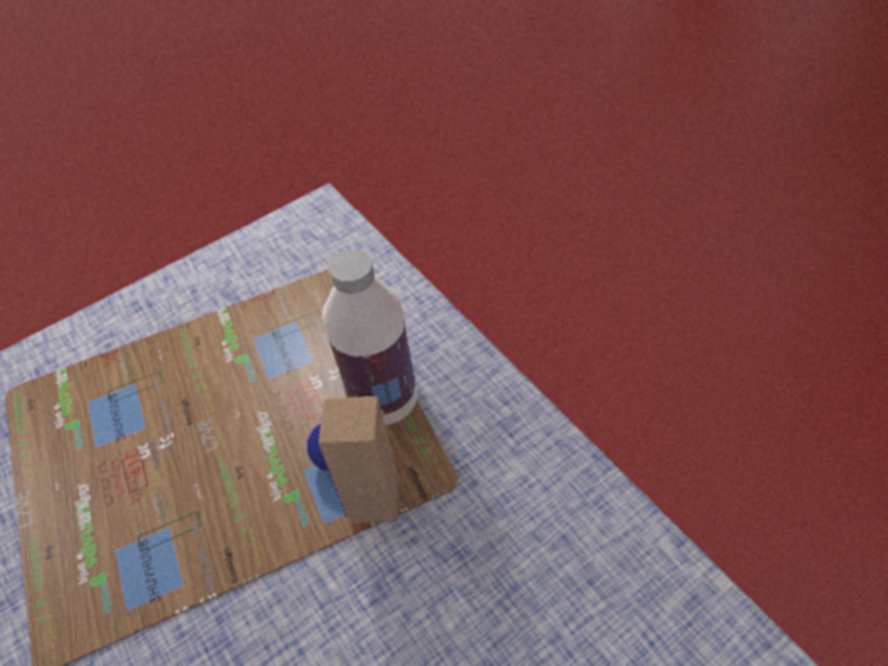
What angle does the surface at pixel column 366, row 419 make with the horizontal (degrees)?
1 deg

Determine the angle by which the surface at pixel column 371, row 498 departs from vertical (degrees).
0 deg

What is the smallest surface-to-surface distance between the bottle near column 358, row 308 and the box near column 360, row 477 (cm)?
5 centimetres

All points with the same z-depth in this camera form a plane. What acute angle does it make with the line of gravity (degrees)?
51 deg

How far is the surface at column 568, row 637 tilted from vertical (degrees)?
90 deg

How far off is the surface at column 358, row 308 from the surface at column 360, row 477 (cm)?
12 centimetres

